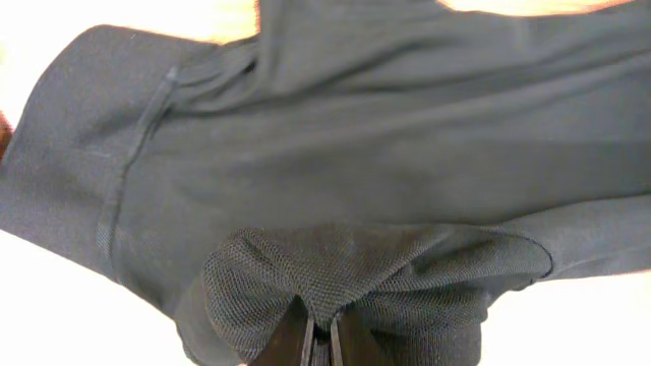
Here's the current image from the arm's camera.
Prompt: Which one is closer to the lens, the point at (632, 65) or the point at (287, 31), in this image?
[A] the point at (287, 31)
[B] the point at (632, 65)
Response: [A]

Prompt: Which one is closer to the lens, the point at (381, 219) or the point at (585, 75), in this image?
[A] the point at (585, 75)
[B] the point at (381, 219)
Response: [B]

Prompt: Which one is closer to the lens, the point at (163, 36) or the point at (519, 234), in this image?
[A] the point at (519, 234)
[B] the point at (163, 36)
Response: [B]

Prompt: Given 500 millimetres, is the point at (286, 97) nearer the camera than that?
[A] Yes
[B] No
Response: [A]

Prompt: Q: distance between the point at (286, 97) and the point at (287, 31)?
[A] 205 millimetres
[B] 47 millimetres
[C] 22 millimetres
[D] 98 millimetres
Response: [B]

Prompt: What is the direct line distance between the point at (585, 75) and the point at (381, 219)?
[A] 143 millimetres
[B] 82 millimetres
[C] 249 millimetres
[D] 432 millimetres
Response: [C]

